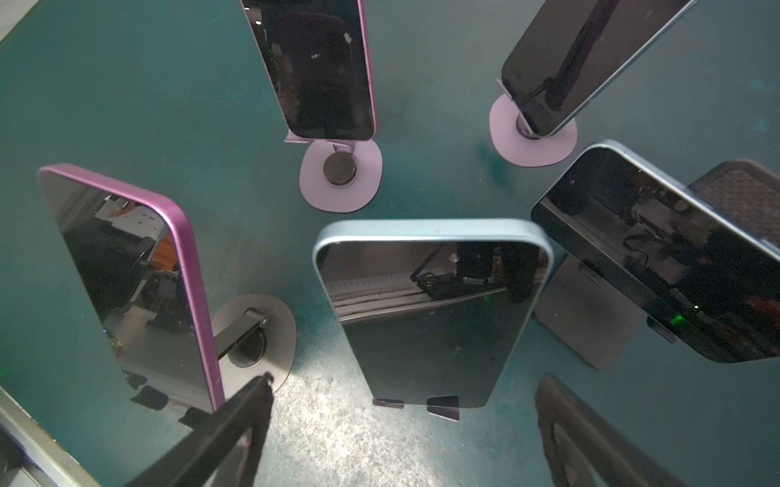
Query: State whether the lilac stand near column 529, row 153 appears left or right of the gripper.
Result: right
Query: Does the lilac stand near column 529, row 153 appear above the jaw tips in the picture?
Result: yes
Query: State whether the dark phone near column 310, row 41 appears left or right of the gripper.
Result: left
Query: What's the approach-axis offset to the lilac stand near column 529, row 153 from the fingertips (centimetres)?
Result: 21.0 cm
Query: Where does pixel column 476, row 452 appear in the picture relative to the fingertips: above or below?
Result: below
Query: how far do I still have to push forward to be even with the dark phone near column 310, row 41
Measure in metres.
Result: 0.138 m
